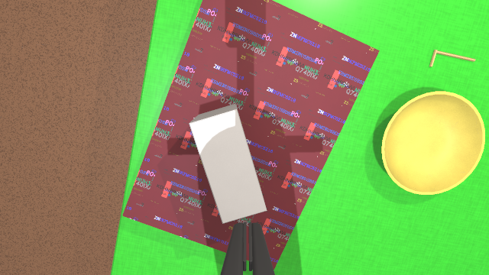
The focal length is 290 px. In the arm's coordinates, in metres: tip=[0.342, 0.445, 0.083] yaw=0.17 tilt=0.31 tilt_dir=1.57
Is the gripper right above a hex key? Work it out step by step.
Hex key: at (449, 55)
Where the gripper would land: (241, 166)
Error right in the picture ≈ 0.224 m
Error up in the picture ≈ 0.090 m
Picture right, in the arm's axes = (cos(yaw), sin(yaw)) = (cos(0.17), sin(0.17)) = (0.986, 0.169)
Picture up, in the arm's axes = (-sin(yaw), cos(yaw)) = (-0.169, 0.986)
Move = error right · picture right + error up · picture up = 0.224 · (0.986, 0.169) + 0.090 · (-0.169, 0.986) = (0.206, 0.127) m
Target = tip + move = (0.342, 0.445) + (0.206, 0.127) = (0.548, 0.572) m
Distance to move = √(0.206² + 0.127²) = 0.242 m
Lined up (within 0.02 m)? 0.242 ≥ 0.02, so no
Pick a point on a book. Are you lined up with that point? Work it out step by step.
Book: at (279, 111)
Where the gripper would land: (241, 166)
Error right in the picture ≈ 0.040 m
Error up in the picture ≈ 0.037 m
Picture right, in the arm's axes = (cos(yaw), sin(yaw)) = (cos(0.17), sin(0.17)) = (0.986, 0.169)
Picture up, in the arm's axes = (-sin(yaw), cos(yaw)) = (-0.169, 0.986)
Move = error right · picture right + error up · picture up = 0.040 · (0.986, 0.169) + 0.037 · (-0.169, 0.986) = (0.033, 0.043) m
Target = tip + move = (0.342, 0.445) + (0.033, 0.043) = (0.375, 0.488) m
Distance to move = √(0.033² + 0.043²) = 0.054 m
Lined up (within 0.02 m)? 0.054 ≥ 0.02, so no
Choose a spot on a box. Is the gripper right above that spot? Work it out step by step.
Box: at (228, 163)
Where the gripper would land: (241, 166)
Error right in the picture ≈ -0.010 m
Error up in the picture ≈ 0.003 m
Picture right, in the arm's axes = (cos(yaw), sin(yaw)) = (cos(0.17), sin(0.17)) = (0.986, 0.169)
Picture up, in the arm's axes = (-sin(yaw), cos(yaw)) = (-0.169, 0.986)
Move = error right · picture right + error up · picture up = -0.010 · (0.986, 0.169) + 0.003 · (-0.169, 0.986) = (-0.010, 0.001) m
Target = tip + move = (0.342, 0.445) + (-0.010, 0.001) = (0.332, 0.446) m
Distance to move = √((-0.010)² + 0.001²) = 0.010 m
Lined up (within 0.02 m)? 0.010 < 0.02, so yes
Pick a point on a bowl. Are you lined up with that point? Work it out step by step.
Bowl: at (433, 143)
Where the gripper would land: (241, 166)
Error right in the picture ≈ 0.216 m
Error up in the picture ≈ -0.004 m
Picture right, in the arm's axes = (cos(yaw), sin(yaw)) = (cos(0.17), sin(0.17)) = (0.986, 0.169)
Picture up, in the arm's axes = (-sin(yaw), cos(yaw)) = (-0.169, 0.986)
Move = error right · picture right + error up · picture up = 0.216 · (0.986, 0.169) + (-0.004) · (-0.169, 0.986) = (0.214, 0.033) m
Target = tip + move = (0.342, 0.445) + (0.214, 0.033) = (0.556, 0.478) m
Distance to move = √(0.214² + 0.033²) = 0.217 m
Lined up (within 0.02 m)? 0.217 ≥ 0.02, so no
